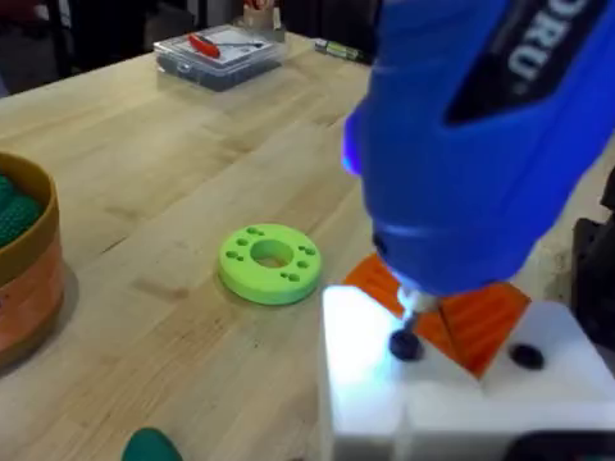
Question: Camera-wise, the tan bucket @ (17,301) or point (268,222), which is closer?
(a) point (268,222)
(b) the tan bucket @ (17,301)
Answer: (b) the tan bucket @ (17,301)

Question: Camera-wise, point (0,319) or the bright green holed disc @ (269,264), which is closer?
(a) the bright green holed disc @ (269,264)
(b) point (0,319)
Answer: (b) point (0,319)

Question: Camera-wise, point (112,135) or point (74,292), which is closer?
(a) point (112,135)
(b) point (74,292)
Answer: (b) point (74,292)

Question: Camera-wise, point (350,81) or point (95,112), which is closer?
(a) point (350,81)
(b) point (95,112)
Answer: (b) point (95,112)

Question: Determine the distance from the bright green holed disc @ (269,264) to point (350,81).
(a) 521 mm
(b) 299 mm
(c) 905 mm
Answer: (a) 521 mm

Question: How far is the tan bucket @ (17,301) located from point (0,319)?
(a) 13 mm
(b) 27 mm
Answer: (a) 13 mm

Question: If I drew a straight line from point (95,112) to point (268,222), how long would it be?
(a) 305 mm
(b) 667 mm
(c) 140 mm
Answer: (a) 305 mm

